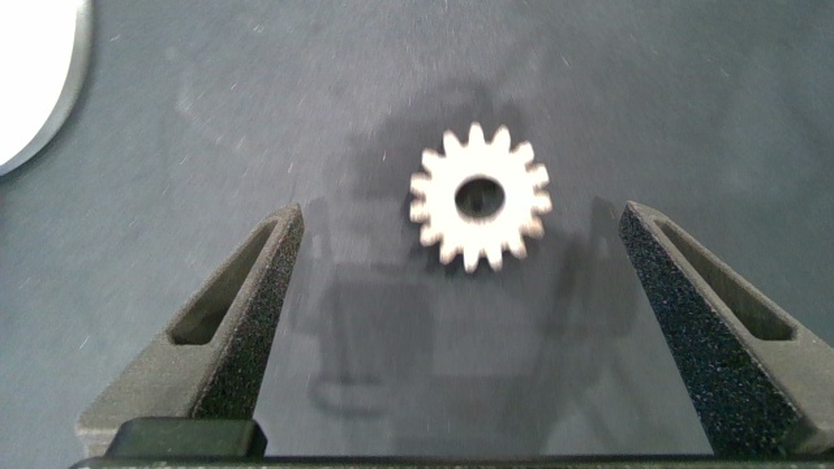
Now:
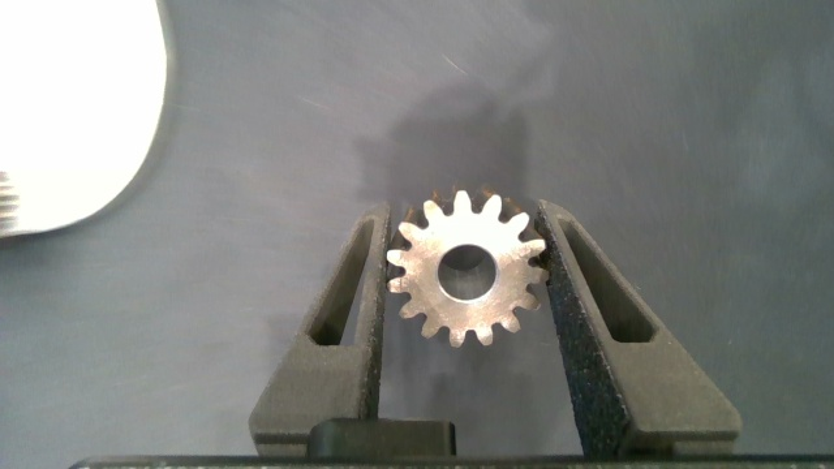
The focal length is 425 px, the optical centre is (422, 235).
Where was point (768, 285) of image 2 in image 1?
[746, 208]
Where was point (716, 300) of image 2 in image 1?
[693, 226]
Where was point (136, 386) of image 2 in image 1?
[98, 345]
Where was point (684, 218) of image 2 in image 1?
[656, 139]
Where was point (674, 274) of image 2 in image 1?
[648, 199]
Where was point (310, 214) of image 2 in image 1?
[268, 152]
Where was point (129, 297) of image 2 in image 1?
[86, 251]
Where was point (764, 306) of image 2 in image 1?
[743, 230]
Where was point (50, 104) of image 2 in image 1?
out of view
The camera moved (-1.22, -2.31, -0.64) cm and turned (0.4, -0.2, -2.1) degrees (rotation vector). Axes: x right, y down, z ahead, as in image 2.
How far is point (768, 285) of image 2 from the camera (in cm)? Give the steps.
In image 1: (746, 208)
Lens distortion: small
Without the rotation = (746, 208) rotated by (-0.4, 0.2, 2.1) degrees = (749, 223)
Parallax in y = 223 - 285 = -62 px
Pixels from centre = 223 - 235 = -12 px
Depth = (focal length * move down - pixels from centre * move ahead) / parallax = (425 * (-2.31) - (-12) * (-0.64)) / (-62) = (-981.75 - 7.68) / (-62) = -989.43 / (-62) = 16.0 cm
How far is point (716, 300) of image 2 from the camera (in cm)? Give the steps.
In image 1: (693, 226)
Lens distortion: small
Without the rotation = (693, 226) rotated by (-0.4, 0.2, 2.1) degrees = (695, 239)
Parallax in y = 239 - 300 = -61 px
Pixels from centre = 239 - 235 = 4 px
Depth = (focal length * move down - pixels from centre * move ahead) / parallax = (425 * (-2.31) - 4 * (-0.64)) / (-61) = (-981.75 - (-2.56)) / (-61) = -979.19 / (-61) = 16.1 cm
